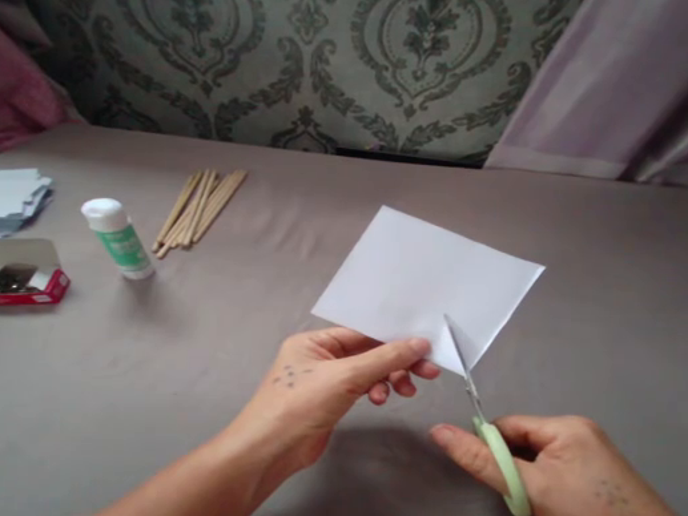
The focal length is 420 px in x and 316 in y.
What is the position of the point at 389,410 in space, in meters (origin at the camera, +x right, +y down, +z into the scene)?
(0.033, 0.148, 0.298)

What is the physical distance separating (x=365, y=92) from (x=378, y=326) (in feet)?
2.088

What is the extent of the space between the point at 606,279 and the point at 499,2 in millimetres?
507

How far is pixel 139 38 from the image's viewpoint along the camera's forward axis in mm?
720

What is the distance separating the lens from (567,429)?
21.5 centimetres

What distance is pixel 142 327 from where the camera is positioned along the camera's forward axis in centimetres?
35.6

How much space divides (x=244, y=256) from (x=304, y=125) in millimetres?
476

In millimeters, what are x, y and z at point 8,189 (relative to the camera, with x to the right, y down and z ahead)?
(-367, -97, 478)

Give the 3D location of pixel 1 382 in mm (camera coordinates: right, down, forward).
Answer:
(-249, 121, 301)

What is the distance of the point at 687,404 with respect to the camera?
32.3cm

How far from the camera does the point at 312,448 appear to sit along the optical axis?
20.8 cm

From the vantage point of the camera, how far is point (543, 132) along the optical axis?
641 mm

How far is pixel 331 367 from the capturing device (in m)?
0.214

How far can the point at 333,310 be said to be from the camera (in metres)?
0.255

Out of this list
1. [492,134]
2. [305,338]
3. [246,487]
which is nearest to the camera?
[246,487]

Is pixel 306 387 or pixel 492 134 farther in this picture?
pixel 492 134

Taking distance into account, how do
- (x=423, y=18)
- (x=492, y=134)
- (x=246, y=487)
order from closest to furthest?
(x=246, y=487)
(x=423, y=18)
(x=492, y=134)

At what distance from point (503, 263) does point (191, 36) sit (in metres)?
0.722

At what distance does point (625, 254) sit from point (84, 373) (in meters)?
0.577

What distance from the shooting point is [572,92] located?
1.918 feet

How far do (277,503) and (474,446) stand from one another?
5.05 inches
